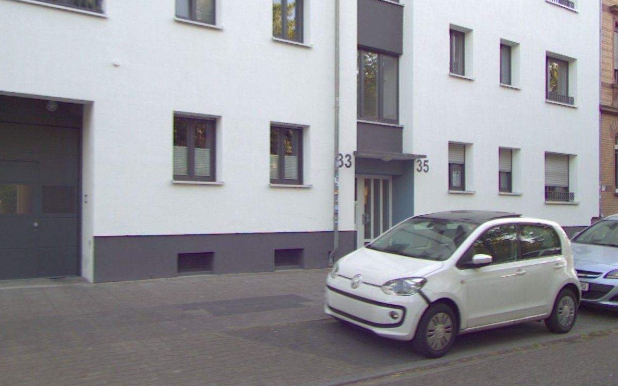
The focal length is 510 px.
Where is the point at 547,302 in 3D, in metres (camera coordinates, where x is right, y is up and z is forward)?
(3.06, -1.36, 6.82)

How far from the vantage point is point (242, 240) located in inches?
401

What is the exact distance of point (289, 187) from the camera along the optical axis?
10.9 meters

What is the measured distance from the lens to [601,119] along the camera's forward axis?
18.5 m

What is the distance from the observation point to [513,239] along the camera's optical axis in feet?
21.4

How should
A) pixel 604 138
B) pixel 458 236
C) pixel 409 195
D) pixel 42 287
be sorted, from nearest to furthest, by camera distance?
1. pixel 458 236
2. pixel 42 287
3. pixel 409 195
4. pixel 604 138

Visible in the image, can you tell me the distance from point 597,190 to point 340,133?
448 inches

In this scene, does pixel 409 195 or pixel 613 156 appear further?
pixel 613 156

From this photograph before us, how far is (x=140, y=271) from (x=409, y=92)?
7.76 metres

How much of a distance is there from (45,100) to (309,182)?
5421 mm

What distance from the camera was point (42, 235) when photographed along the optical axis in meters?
9.07

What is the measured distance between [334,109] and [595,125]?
11466 mm

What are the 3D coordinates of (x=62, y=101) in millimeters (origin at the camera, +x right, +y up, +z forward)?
(-4807, 1721, 9750)

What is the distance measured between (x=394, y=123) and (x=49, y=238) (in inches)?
329

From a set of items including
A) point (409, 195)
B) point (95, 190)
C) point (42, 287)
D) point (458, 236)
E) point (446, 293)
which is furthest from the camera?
point (409, 195)

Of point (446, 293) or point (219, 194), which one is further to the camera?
point (219, 194)

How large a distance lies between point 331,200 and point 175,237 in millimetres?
3541

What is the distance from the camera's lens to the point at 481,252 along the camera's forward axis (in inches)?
233

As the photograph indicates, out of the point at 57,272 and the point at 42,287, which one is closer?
the point at 42,287

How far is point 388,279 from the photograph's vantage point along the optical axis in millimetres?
5680

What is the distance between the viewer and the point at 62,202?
9.25 m

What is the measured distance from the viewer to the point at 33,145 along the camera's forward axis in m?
8.98

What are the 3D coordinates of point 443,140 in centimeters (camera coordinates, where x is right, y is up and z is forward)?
(347, 129, 1366)
